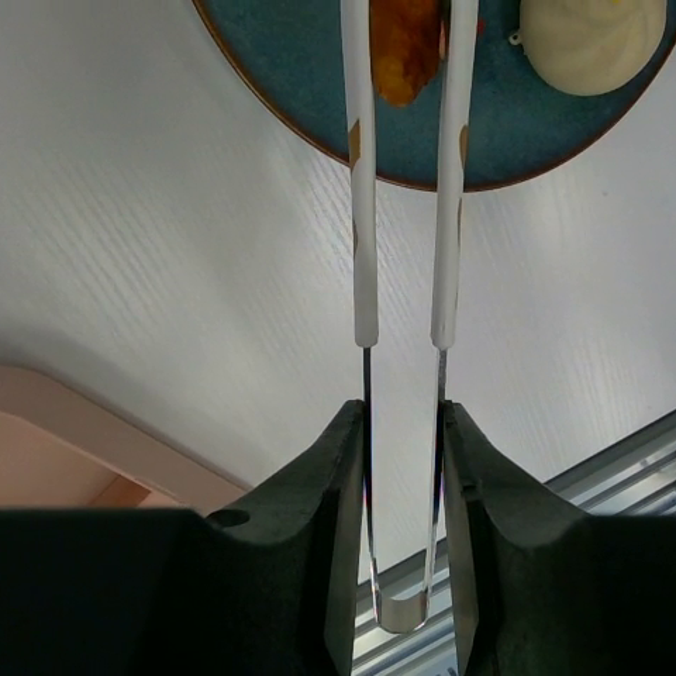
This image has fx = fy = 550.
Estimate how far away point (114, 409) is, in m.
0.258
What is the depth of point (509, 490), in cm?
8.6
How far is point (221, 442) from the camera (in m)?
0.283
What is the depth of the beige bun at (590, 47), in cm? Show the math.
True size: about 5.1 cm
Endpoints: (524, 47), (655, 47)
Size in pixels = 655 - 524 = 131 px
Depth = focal length * true size / size in pixels = 550 * 5.1 / 131 = 21.4 cm
